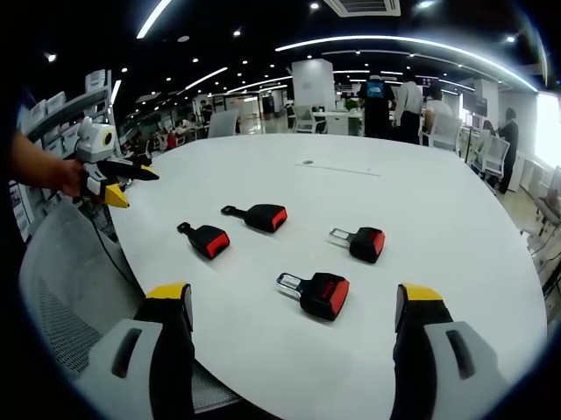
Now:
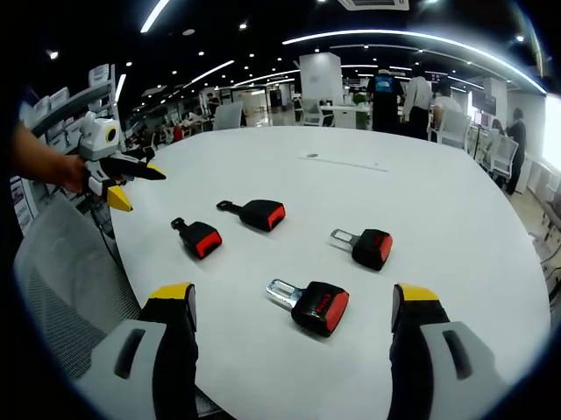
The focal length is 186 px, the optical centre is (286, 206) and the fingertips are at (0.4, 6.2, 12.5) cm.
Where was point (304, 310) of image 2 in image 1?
[310, 297]
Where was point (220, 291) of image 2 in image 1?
[231, 287]
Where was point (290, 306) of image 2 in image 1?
[298, 296]
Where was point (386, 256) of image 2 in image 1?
[379, 250]
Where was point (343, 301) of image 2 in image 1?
[344, 288]
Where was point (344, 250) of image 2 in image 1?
[342, 247]
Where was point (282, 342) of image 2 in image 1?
[292, 328]
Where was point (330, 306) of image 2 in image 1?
[333, 292]
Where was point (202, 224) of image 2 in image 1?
[209, 227]
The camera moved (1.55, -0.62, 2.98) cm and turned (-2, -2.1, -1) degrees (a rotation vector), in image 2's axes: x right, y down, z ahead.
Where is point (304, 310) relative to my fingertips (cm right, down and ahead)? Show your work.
Match in image 1: (310, 297)
Lens distortion: too large to triangulate
Depth by eye ~ 15.7 cm
Right of the camera ~ 1.7 cm
Down from the camera ~ 9.9 cm
Offset = (right, down, depth) - fingertips = (1.7, 9.9, 15.7) - (0.4, 6.2, 12.5) = (1.3, 3.7, 3.2) cm
Between the fingers? no
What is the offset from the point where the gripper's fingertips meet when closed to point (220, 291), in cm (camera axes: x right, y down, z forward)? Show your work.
Match in image 1: (231, 287)
Lens distortion: too large to triangulate
Depth by eye ~ 21.0 cm
Right of the camera ~ -8.5 cm
Down from the camera ~ 11.0 cm
Offset = (right, down, depth) - fingertips = (-8.5, 11.0, 21.0) - (0.4, 6.2, 12.5) = (-8.9, 4.8, 8.5) cm
Between the fingers? no
